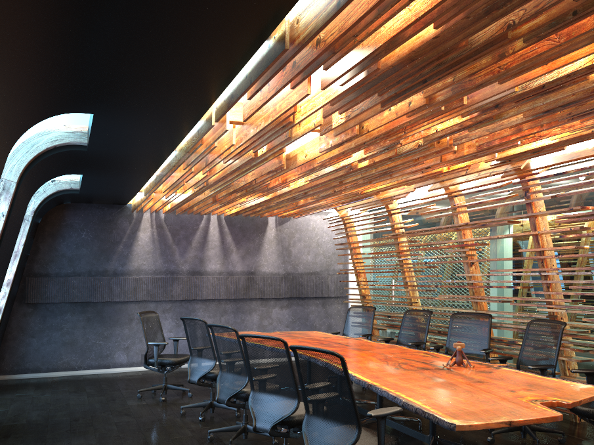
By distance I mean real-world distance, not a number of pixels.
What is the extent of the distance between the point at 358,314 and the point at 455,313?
2157mm

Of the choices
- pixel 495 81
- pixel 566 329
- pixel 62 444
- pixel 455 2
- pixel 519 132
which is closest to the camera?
pixel 455 2

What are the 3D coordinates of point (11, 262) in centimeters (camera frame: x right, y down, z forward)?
(-429, 58, 887)

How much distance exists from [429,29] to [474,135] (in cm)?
239

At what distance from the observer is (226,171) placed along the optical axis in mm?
7065

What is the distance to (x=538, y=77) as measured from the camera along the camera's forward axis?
3886mm

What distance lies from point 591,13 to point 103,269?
9.74 meters

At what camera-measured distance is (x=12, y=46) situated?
10.2 feet

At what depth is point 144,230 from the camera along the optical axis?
11241 millimetres

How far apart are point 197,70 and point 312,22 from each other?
1.18 meters

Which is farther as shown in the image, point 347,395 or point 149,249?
point 149,249

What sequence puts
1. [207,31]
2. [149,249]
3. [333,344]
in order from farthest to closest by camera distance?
[149,249]
[333,344]
[207,31]

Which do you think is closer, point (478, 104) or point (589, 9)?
point (589, 9)

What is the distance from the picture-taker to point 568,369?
681cm

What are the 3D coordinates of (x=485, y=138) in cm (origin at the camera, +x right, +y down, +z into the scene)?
(183, -81, 553)

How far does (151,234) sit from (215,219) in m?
1.29

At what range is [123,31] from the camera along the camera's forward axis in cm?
334

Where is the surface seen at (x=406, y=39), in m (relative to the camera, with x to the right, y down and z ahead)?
(0.62, -1.02, 3.13)

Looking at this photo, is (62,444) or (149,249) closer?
(62,444)

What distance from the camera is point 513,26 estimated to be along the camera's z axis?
296 cm

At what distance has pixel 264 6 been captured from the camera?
3058mm

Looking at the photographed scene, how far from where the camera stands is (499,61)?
347 centimetres

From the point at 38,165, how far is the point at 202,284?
5.66m
